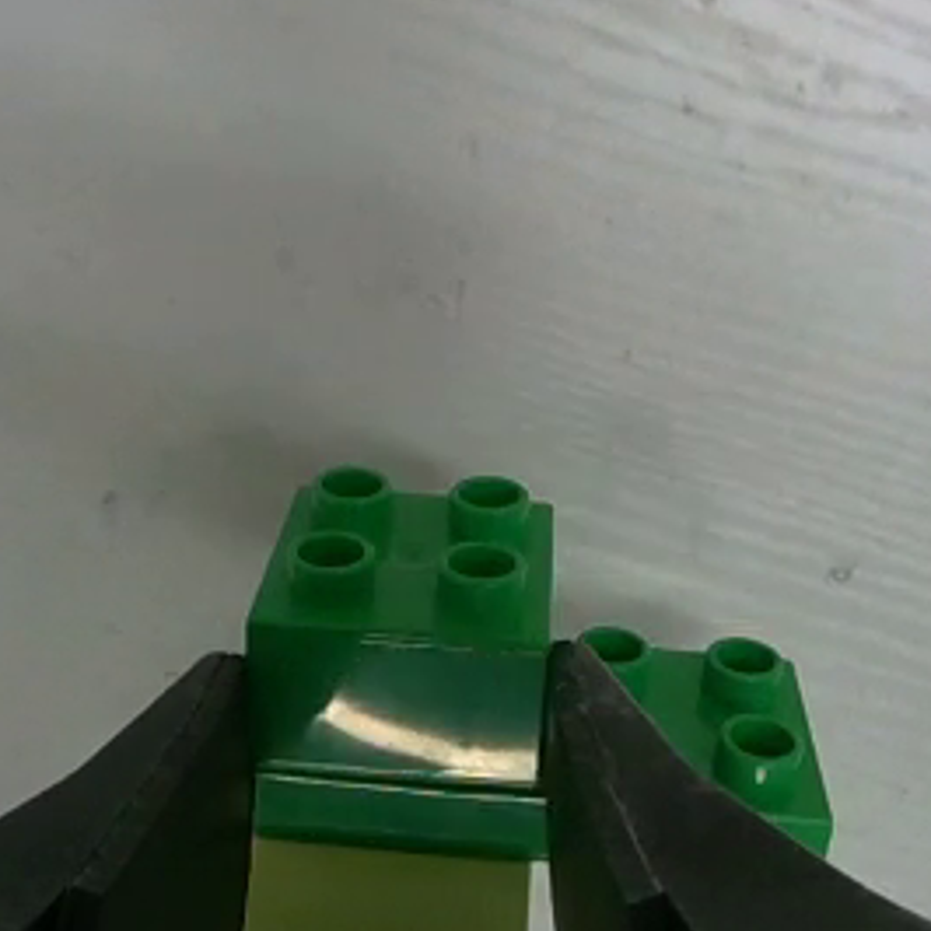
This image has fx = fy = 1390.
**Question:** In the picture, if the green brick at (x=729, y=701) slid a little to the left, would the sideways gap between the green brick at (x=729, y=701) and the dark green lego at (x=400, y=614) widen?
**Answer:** no

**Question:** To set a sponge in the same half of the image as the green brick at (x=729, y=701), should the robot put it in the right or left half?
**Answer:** right

